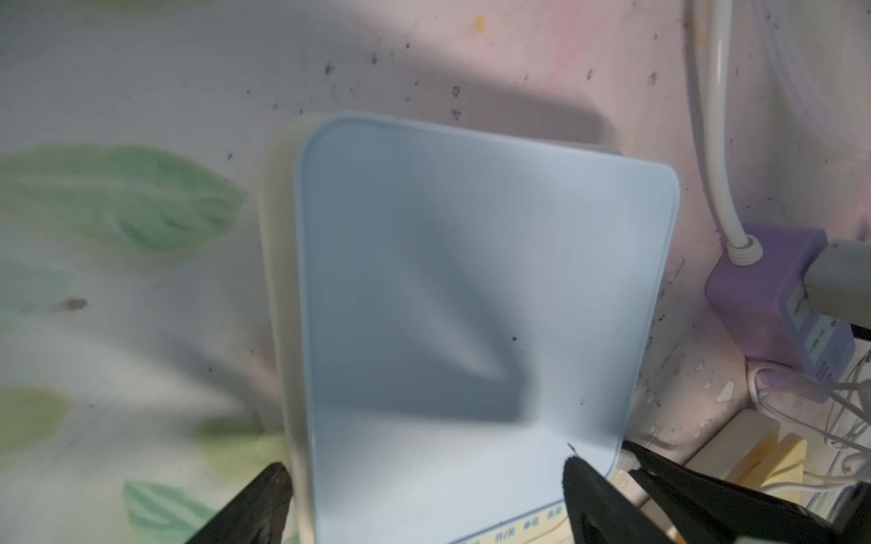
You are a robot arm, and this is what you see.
Prompt: Determine how far the end effector tips are from the purple power strip. Measure in m. Reply in plain English.
Response: 0.202 m, roughly.

